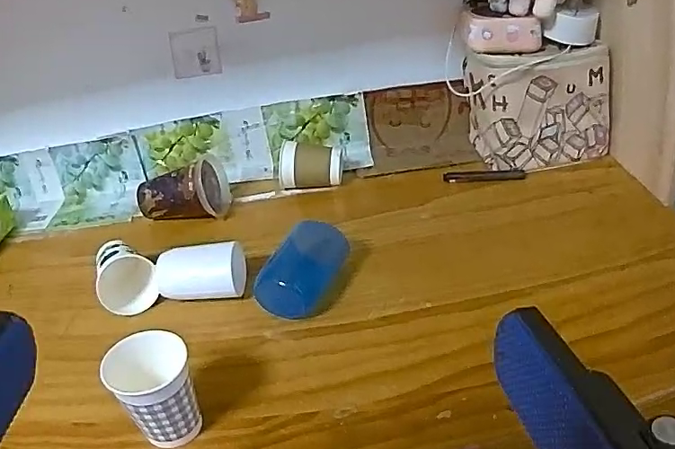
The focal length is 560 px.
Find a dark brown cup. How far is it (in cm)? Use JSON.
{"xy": [183, 191], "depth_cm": 71.7}
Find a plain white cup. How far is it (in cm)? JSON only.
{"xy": [203, 270], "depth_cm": 55.9}
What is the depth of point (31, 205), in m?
0.896
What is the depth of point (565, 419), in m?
0.080
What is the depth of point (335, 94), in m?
0.806
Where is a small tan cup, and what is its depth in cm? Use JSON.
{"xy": [309, 164], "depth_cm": 74.4}
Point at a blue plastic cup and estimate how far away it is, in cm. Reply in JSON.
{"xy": [300, 270], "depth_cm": 52.1}
